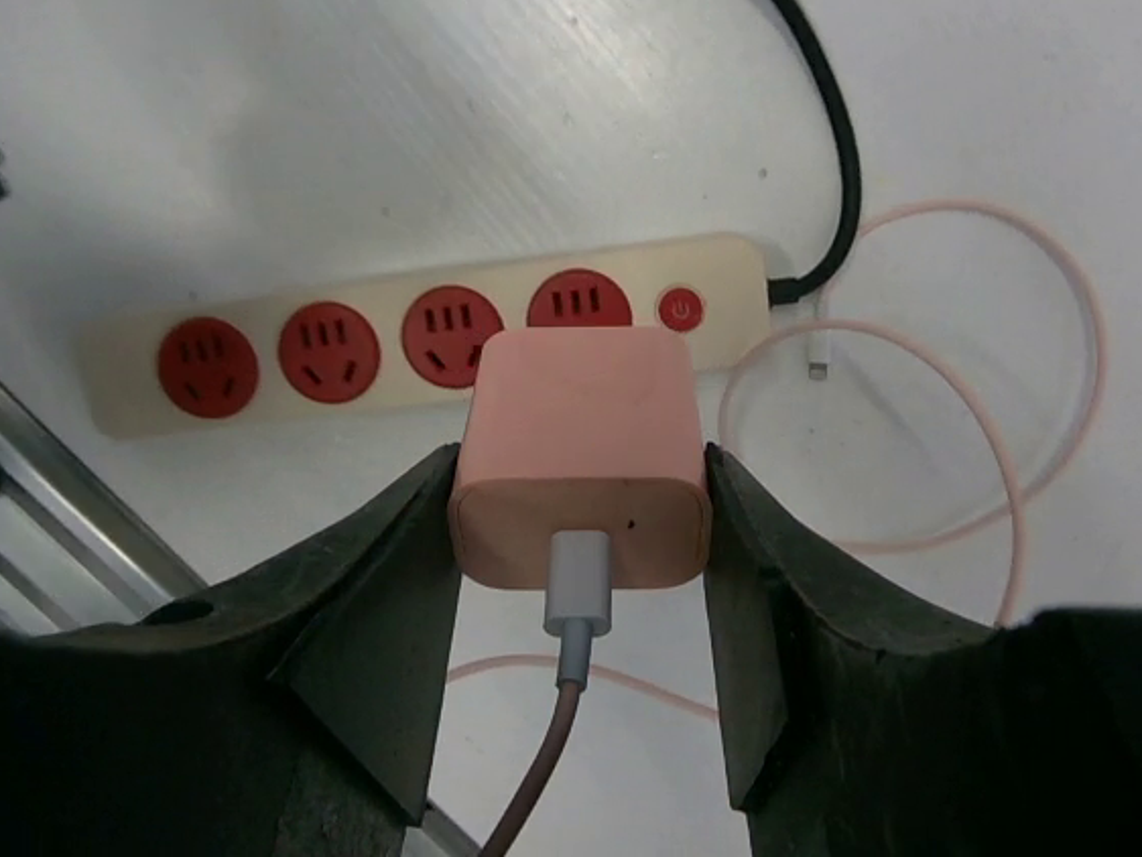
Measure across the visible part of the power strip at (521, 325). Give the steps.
True size ≈ 24.6 cm
Edges: (85, 380), (764, 295)
Apparent size = √((764 − 85)² + (380 − 295)²) = 684 px
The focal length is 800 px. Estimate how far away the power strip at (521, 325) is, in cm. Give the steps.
Depth = focal length × true size ÷ apparent size = 800 × 24.6 ÷ 684 = 28.8 cm
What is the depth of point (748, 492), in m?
0.12
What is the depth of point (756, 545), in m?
0.10
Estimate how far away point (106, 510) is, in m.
0.33
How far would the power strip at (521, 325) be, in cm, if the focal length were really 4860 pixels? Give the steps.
Depth = focal length × true size ÷ apparent size = 4860 × 24.6 ÷ 684 = 174.8 cm
